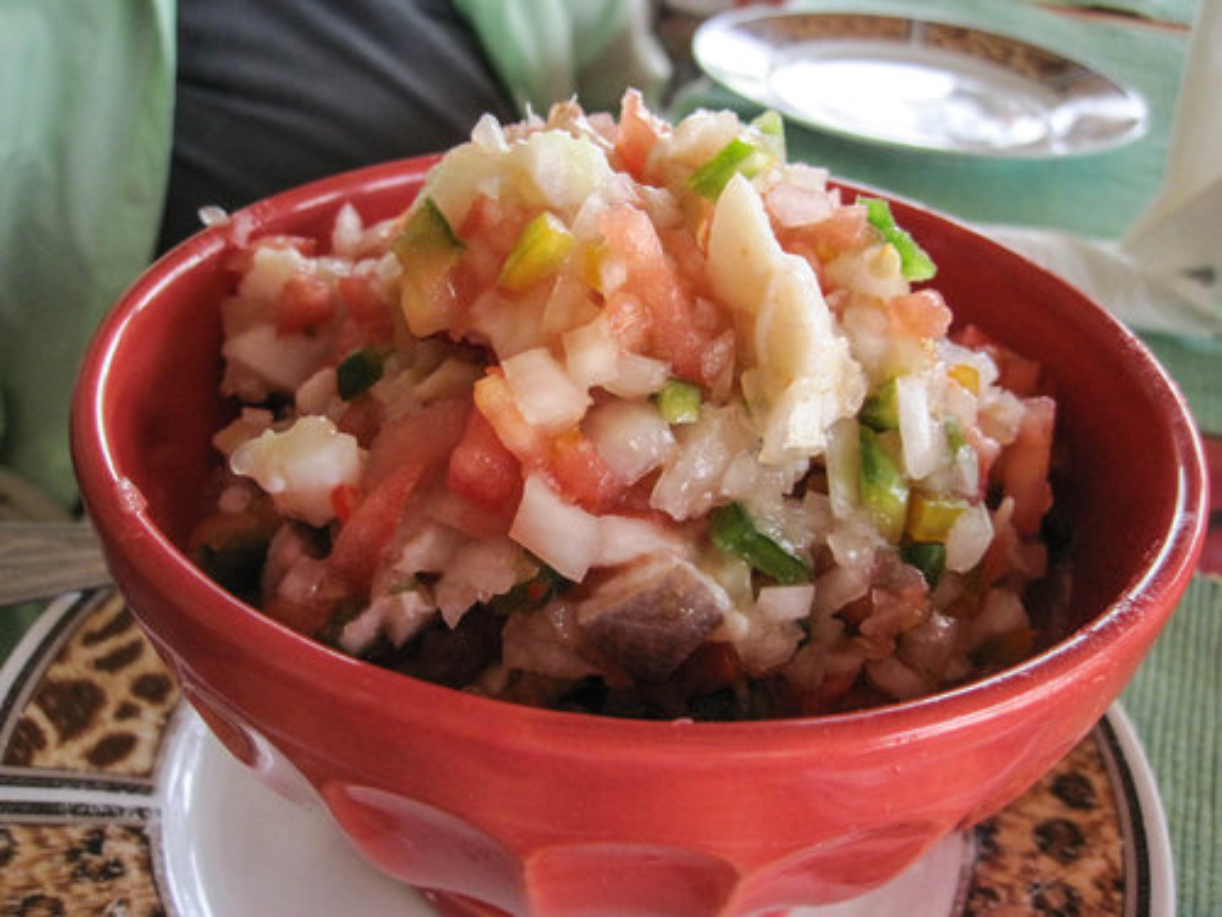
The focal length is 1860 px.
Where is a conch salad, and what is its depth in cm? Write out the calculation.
Position in the image: (631, 436)
Edge pixels: (228, 377), (1049, 487)
Span in the image = √((1049 − 228)² + (487 − 377)²) = 828 px
Physical span ≈ 11.3 cm
Depth = focal length × physical span / span in the image = 1860 × 11.3 / 828 = 25.4 cm
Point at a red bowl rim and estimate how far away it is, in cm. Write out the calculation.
Position in the image: (570, 722)
Edge pixels: (81, 478), (1157, 624)
Span in the image = √((1157 − 81)² + (624 − 478)²) = 1086 px
Physical span ≈ 13.0 cm
Depth = focal length × physical span / span in the image = 1860 × 13.0 / 1086 = 22.3 cm
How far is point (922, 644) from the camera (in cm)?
25.7
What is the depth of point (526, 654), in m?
0.247
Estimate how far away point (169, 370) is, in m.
0.283
